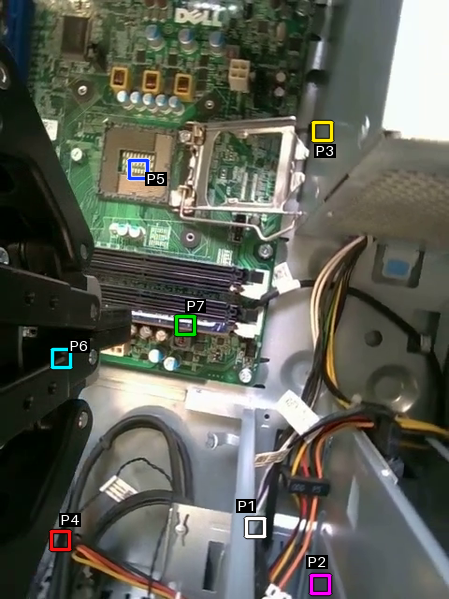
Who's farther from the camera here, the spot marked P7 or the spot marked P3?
the spot marked P7

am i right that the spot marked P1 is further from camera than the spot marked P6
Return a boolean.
true

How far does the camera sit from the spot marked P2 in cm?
18.7 centimetres

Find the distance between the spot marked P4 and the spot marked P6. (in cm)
17.7 centimetres

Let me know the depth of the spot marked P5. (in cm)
21.3 centimetres

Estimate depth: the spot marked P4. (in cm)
21.0 centimetres

